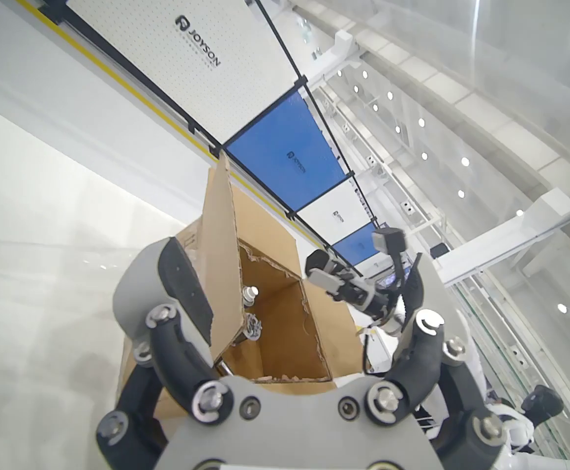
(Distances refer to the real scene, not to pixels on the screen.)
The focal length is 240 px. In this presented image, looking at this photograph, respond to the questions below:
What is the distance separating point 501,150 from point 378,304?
28.007ft

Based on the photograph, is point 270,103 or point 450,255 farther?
point 450,255

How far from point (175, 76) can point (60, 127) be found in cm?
105.3

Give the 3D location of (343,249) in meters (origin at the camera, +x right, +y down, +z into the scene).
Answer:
(1.117, 0.287, 4.445)

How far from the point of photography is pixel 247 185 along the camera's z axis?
8.866 feet

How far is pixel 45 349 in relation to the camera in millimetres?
256

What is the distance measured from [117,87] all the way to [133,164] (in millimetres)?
689

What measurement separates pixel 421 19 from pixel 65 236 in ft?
35.166

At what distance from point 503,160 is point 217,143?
788.1cm

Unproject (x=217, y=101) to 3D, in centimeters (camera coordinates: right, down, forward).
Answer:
(-58.4, -115.1, 205.7)

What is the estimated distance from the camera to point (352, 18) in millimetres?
8953

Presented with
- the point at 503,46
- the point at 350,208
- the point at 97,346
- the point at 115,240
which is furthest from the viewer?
the point at 503,46

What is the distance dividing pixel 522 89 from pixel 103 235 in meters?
9.016

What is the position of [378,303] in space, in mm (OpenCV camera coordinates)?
(151, 110, 364)

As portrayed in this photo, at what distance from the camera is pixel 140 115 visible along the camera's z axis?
5.571 feet

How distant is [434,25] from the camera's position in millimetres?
6723

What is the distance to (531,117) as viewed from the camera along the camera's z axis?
538.4cm

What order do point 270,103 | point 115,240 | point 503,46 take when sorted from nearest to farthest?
point 115,240 → point 270,103 → point 503,46

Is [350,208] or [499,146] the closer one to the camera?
[350,208]

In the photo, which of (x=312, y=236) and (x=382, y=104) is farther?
(x=382, y=104)

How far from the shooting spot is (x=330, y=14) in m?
9.012

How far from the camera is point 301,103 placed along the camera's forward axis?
227.4cm

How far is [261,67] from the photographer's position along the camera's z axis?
1.954 meters
